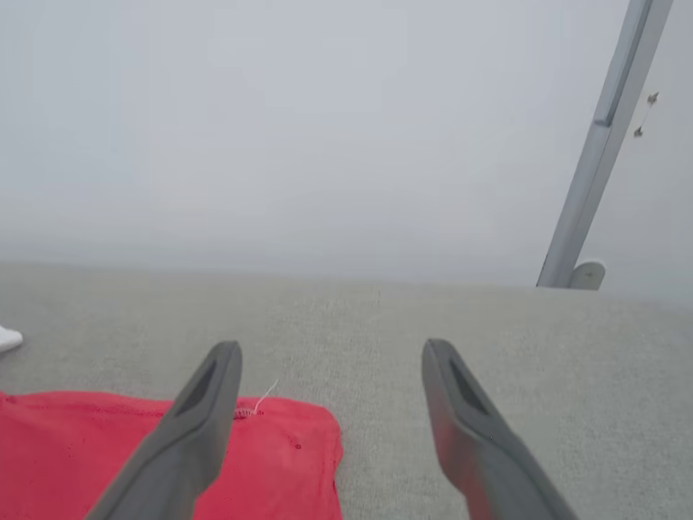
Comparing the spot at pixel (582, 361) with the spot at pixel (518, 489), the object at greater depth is the spot at pixel (582, 361).
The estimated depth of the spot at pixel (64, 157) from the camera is 541 mm.
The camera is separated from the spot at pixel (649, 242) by 638 mm.
